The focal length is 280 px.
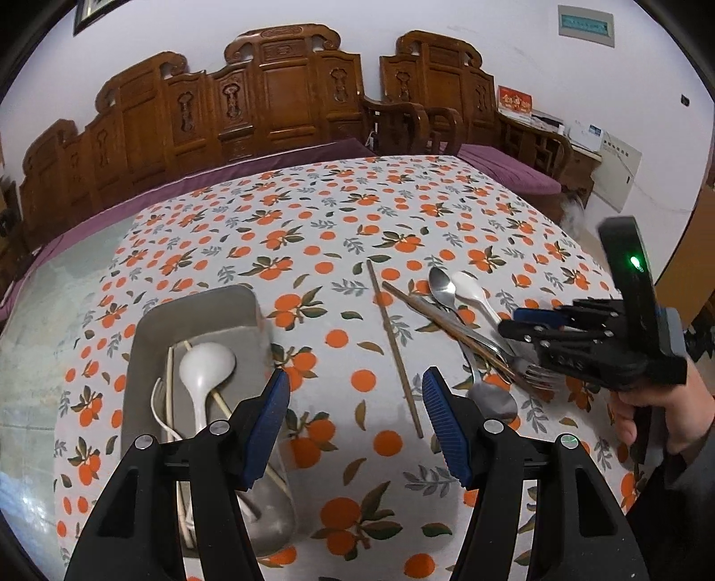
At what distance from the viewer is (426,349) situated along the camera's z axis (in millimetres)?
244

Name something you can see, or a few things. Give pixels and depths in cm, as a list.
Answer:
- white ladle spoon [208,364]: 20.5 cm
- grey tray [197,309]: 22.6 cm

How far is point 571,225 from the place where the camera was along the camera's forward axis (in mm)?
1294

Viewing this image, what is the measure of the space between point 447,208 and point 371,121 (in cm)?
85.2

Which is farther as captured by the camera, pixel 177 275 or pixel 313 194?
pixel 313 194

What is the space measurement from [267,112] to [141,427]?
1.254m

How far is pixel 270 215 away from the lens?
415 millimetres

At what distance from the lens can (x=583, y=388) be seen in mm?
202

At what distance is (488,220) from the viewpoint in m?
0.413

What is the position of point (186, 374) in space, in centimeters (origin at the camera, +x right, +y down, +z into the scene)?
(-14.3, 5.9, 19.4)

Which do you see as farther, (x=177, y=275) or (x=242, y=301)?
(x=177, y=275)

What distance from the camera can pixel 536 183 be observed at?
86.3cm

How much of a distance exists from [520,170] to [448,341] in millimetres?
1098

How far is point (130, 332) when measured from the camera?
250mm

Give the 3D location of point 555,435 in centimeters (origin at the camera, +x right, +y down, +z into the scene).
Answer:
(17.5, 11.6, 17.5)

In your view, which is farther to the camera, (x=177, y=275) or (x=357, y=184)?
(x=357, y=184)

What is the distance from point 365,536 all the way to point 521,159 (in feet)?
5.242

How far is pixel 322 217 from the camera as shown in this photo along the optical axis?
40.5 cm
